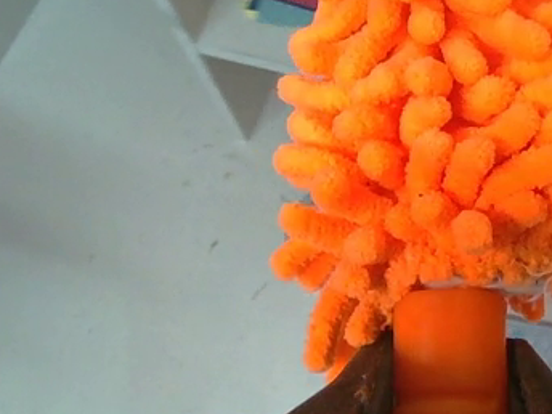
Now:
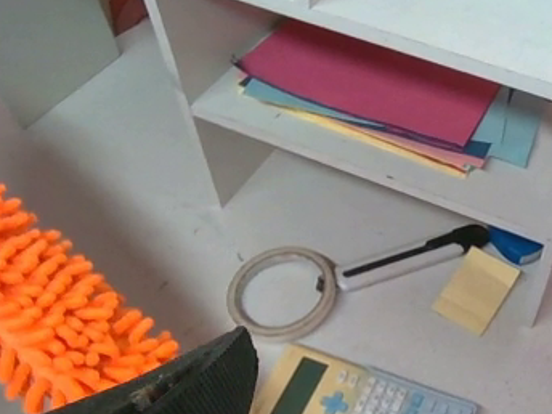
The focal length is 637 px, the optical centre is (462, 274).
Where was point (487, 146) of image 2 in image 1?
out of view
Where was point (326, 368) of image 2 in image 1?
hidden
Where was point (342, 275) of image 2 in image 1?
hidden
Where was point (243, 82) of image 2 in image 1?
[251, 4]
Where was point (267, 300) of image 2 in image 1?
hidden
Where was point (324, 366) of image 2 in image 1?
hidden
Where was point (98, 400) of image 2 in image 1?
on the gripper
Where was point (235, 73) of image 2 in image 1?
out of view
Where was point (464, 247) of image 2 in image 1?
hidden
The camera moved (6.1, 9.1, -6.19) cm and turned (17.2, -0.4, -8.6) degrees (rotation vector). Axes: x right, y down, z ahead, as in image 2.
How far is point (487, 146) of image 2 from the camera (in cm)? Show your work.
Same point in image 1: out of view, so can't triangulate
Depth by eye ≈ 50.5 cm
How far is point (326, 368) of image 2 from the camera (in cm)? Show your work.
Same point in image 1: hidden, so can't triangulate
Depth by eye ≈ 50.6 cm
